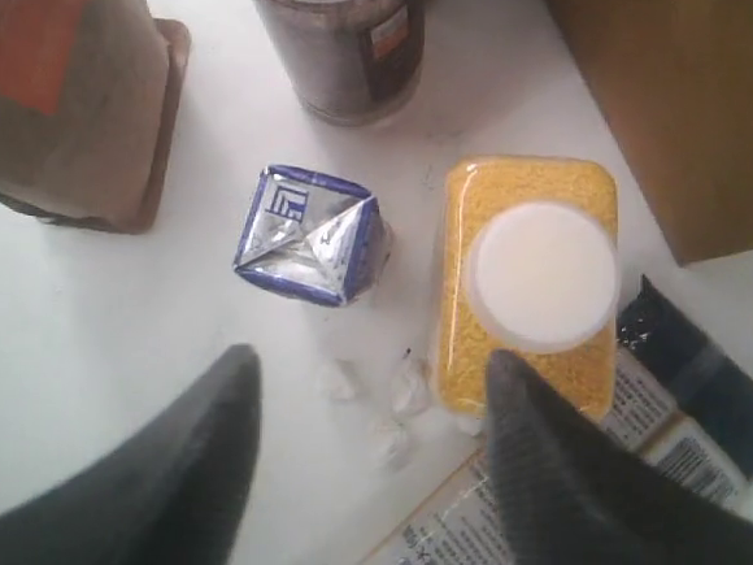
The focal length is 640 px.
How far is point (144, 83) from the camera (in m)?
0.318
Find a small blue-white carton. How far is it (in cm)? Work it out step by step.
Pixel: (307, 234)
Edge pixels: (297, 299), (336, 177)
Size in the image = √((336 - 297)² + (299 - 177)²) = 128 px
Real size ≈ 4.7 cm
Depth = focal length · real size / size in the image = 640 · 4.7 / 128 = 23.5 cm
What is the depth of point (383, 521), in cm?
30.6
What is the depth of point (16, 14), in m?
0.239
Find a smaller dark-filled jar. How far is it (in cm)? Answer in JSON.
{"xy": [333, 21], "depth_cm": 23.5}
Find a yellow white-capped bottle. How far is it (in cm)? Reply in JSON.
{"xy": [529, 287], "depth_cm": 16.4}
